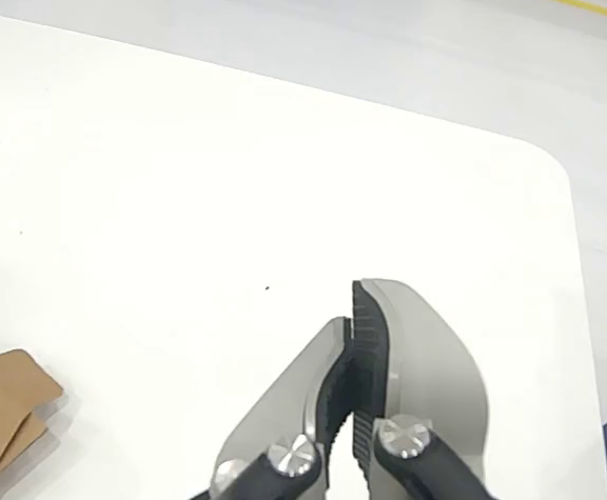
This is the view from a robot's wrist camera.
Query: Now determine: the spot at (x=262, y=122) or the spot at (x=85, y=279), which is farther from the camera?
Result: The spot at (x=262, y=122)
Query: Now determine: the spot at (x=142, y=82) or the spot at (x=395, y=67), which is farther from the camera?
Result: The spot at (x=395, y=67)
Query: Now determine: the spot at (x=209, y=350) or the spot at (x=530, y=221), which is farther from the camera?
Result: The spot at (x=530, y=221)
